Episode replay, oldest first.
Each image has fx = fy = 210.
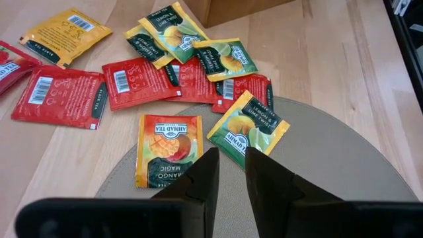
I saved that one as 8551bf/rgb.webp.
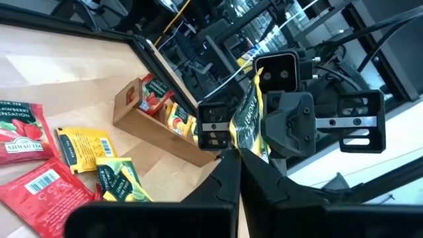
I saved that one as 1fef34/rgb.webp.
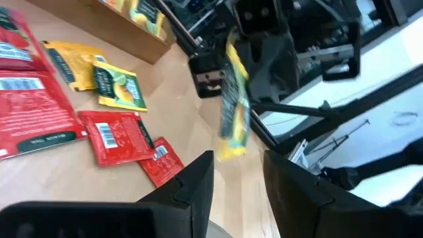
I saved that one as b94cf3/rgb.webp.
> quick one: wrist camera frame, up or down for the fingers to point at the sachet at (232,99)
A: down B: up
B
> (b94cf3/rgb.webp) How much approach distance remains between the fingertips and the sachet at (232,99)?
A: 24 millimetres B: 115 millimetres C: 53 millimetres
C
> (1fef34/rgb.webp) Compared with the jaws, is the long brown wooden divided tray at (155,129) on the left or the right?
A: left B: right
A
